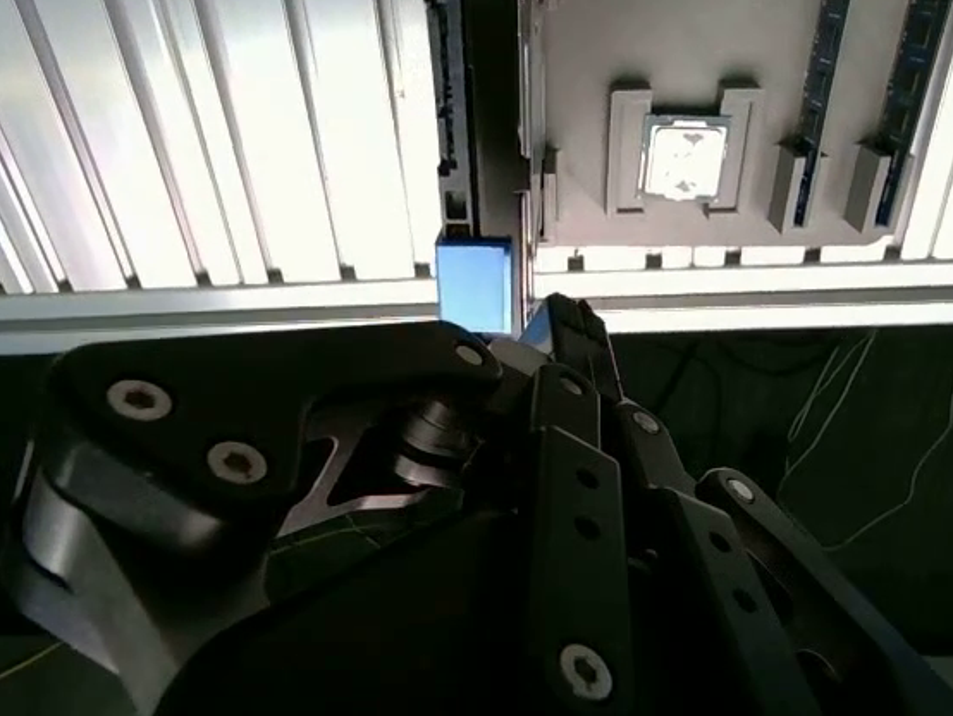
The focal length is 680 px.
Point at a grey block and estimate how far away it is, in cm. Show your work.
Pixel: (630, 105)
Edges: (624, 213), (631, 89)
Apparent span = sqrt((631 - 624)**2 + (213 - 89)**2) = 124 px
True span ~ 5.4 cm
Distance = focal length * true span / apparent span = 680 * 5.4 / 124 = 29.6 cm
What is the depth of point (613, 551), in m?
0.084
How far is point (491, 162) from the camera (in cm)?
17.3
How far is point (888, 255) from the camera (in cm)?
34.4
